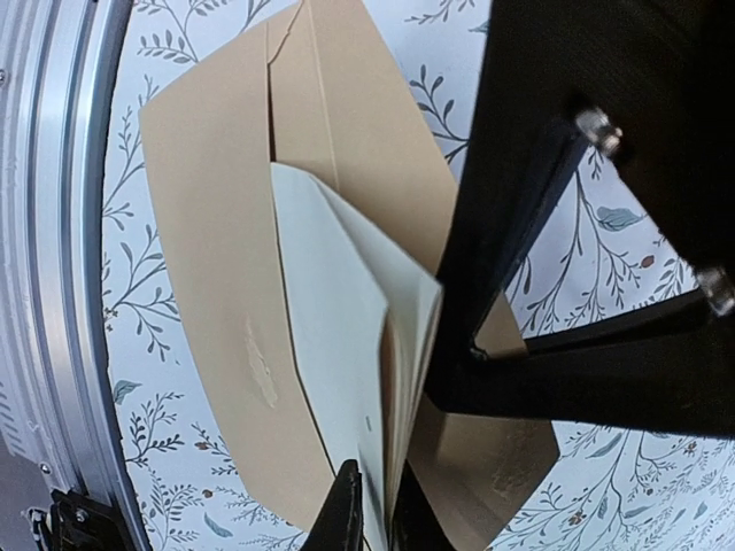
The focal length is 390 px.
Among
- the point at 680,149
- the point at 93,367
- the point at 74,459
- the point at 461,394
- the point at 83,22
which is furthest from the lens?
the point at 74,459

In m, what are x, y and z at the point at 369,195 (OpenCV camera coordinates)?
(0.000, -0.016, 0.080)

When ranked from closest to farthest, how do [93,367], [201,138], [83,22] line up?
1. [201,138]
2. [83,22]
3. [93,367]

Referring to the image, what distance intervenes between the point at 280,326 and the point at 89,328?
0.474 feet

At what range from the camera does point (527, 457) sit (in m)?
0.07

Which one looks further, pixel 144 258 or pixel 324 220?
pixel 144 258

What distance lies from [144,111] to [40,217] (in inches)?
4.03

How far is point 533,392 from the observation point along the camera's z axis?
0.06 metres

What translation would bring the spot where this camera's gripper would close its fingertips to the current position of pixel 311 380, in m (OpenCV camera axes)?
(-0.018, -0.021, 0.018)

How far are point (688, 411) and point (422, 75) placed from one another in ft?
0.49

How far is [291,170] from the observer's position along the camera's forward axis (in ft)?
0.29

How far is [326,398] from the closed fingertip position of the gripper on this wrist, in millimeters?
25

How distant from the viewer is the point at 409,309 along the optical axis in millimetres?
69

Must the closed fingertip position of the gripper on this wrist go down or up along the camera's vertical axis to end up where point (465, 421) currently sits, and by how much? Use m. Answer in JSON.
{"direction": "up", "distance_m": 0.020}

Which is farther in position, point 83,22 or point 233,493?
point 233,493

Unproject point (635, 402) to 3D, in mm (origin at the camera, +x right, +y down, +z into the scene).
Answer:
(37, 18, 43)

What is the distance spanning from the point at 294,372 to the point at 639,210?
0.574 ft

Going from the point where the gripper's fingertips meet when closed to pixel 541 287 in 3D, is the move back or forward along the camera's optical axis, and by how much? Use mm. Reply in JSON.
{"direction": "forward", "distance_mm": 79}

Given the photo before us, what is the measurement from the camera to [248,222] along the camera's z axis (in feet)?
0.35

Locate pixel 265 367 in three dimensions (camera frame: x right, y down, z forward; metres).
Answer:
(-0.035, 0.032, 0.128)

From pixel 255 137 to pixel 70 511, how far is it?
34.8 centimetres

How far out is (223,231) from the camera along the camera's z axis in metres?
0.12

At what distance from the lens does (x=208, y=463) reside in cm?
20.2

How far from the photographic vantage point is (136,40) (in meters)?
0.14

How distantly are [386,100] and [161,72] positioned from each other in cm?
13.3

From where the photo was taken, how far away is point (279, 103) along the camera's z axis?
88 millimetres

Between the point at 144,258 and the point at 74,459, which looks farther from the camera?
the point at 74,459
